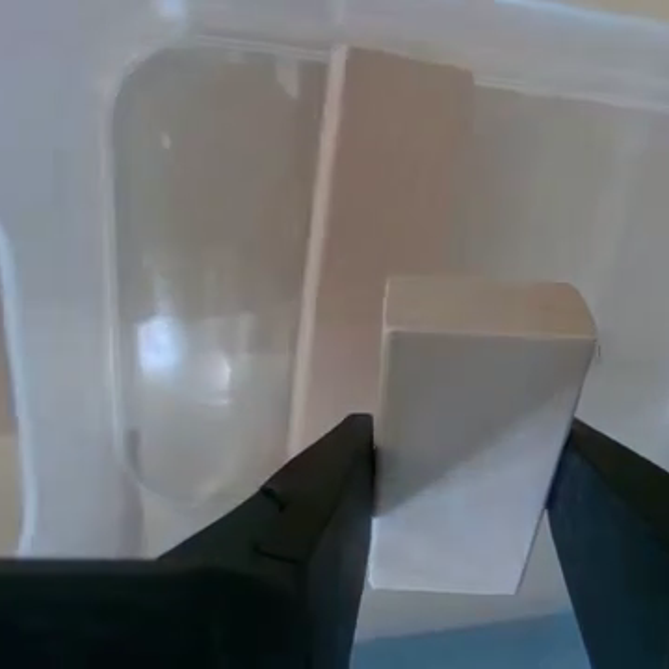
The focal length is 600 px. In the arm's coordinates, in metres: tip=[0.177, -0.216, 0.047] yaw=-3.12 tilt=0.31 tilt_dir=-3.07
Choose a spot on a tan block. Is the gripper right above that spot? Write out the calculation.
Tan block: at (474, 428)
Where the gripper would land: (463, 445)
Offset right in the image ≈ -0.004 m
Offset up in the image ≈ 0.011 m
Image right, in the arm's axes = (cos(yaw), sin(yaw)) = (cos(-3.12), sin(-3.12)) = (-1.000, -0.022)
Image up, in the arm's axes = (-sin(yaw), cos(yaw)) = (0.022, -1.000)
Move = offset right * image right + offset up * image up = -0.004 * (-1.000, -0.022) + 0.011 * (0.022, -1.000) = (0.004, -0.011) m
Target = tip + move = (0.177, -0.216) + (0.004, -0.011) = (0.181, -0.227) m
Distance to move = sqrt(0.004^2 + (-0.011)^2) = 0.012 m
Lined up (within 0.02 m)? 0.012 < 0.02, so yes
